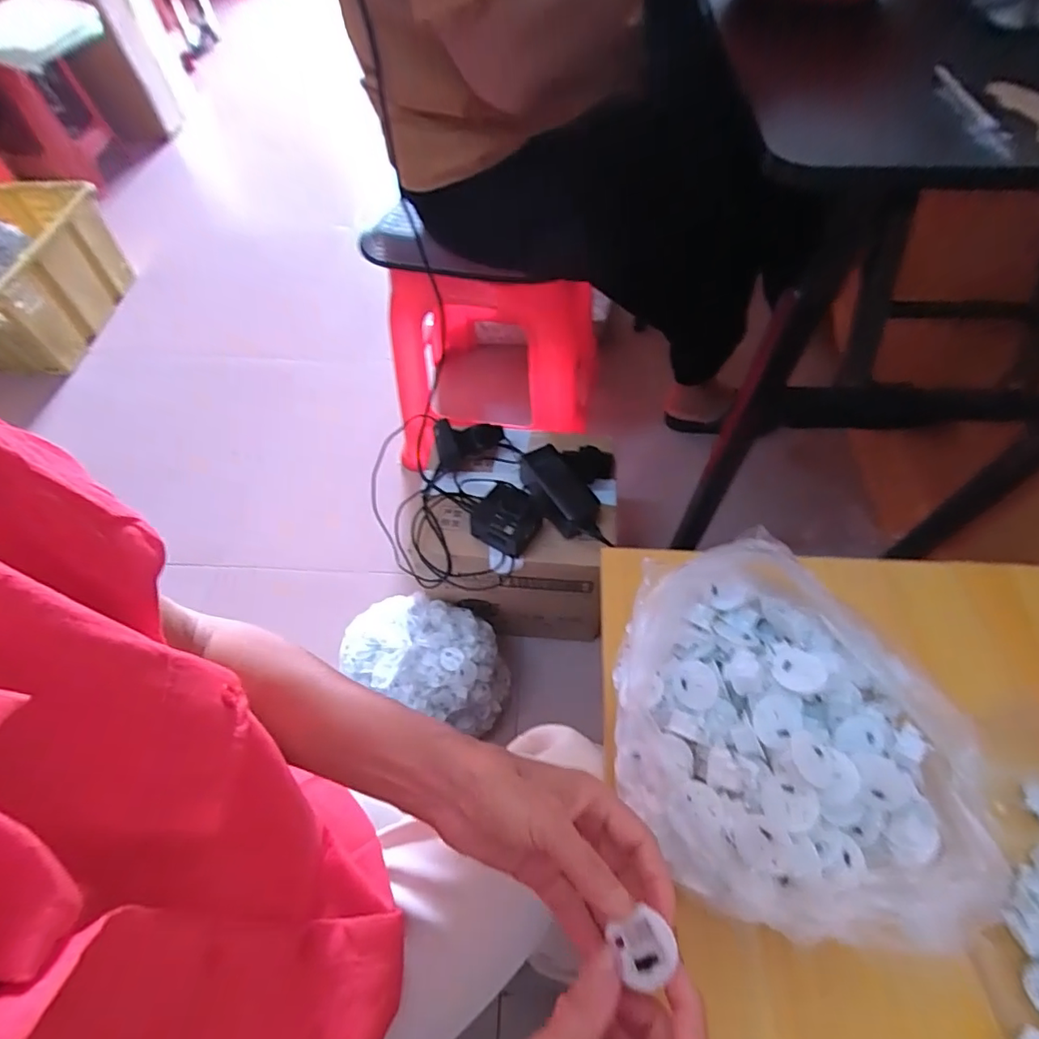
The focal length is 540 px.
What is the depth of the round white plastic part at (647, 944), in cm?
25.6
